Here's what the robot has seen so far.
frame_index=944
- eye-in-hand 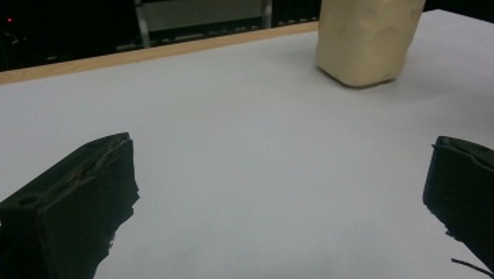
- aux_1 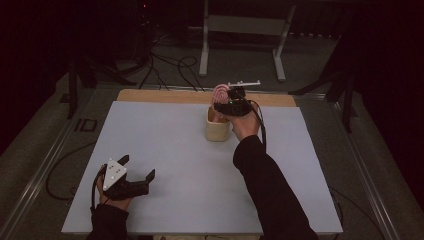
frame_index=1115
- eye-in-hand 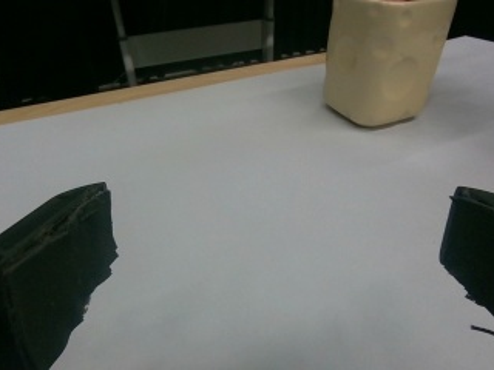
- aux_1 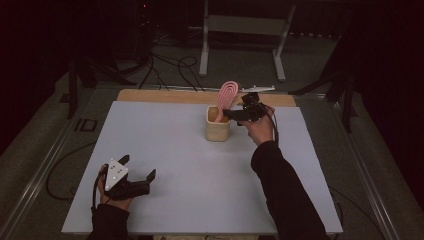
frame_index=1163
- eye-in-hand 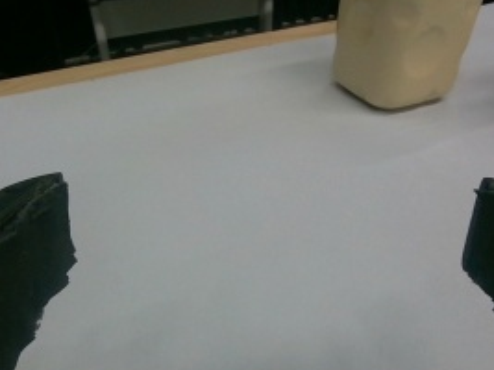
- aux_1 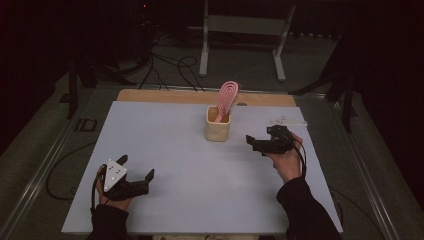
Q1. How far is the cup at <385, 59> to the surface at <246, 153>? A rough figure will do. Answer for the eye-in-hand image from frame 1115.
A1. Approx. 141 millimeters

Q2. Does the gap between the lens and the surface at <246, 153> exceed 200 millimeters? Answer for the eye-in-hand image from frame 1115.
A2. Yep

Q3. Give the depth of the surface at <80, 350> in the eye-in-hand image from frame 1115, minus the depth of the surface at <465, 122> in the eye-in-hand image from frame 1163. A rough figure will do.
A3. -162 millimeters

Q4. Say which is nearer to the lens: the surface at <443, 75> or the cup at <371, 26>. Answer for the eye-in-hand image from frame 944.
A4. The cup at <371, 26>

